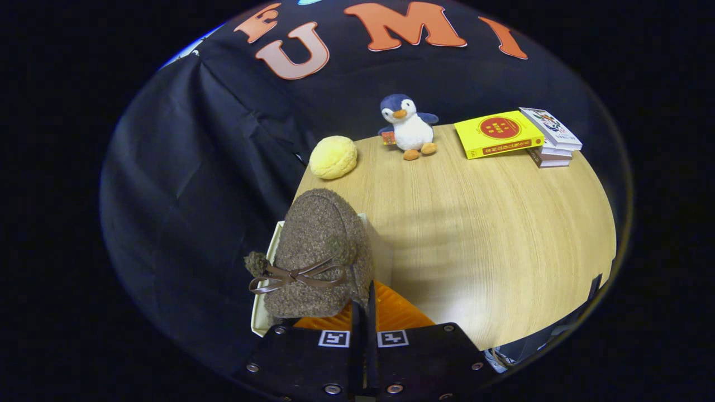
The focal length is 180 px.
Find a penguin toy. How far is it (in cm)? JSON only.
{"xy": [409, 127], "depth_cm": 46.5}
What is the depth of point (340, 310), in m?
0.099
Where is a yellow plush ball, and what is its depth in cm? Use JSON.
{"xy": [333, 157], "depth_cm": 52.9}
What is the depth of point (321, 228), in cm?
14.2
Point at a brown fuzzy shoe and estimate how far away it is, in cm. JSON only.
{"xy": [321, 254], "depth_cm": 12.8}
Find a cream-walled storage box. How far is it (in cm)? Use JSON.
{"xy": [261, 312], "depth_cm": 23.6}
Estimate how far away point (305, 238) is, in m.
0.141
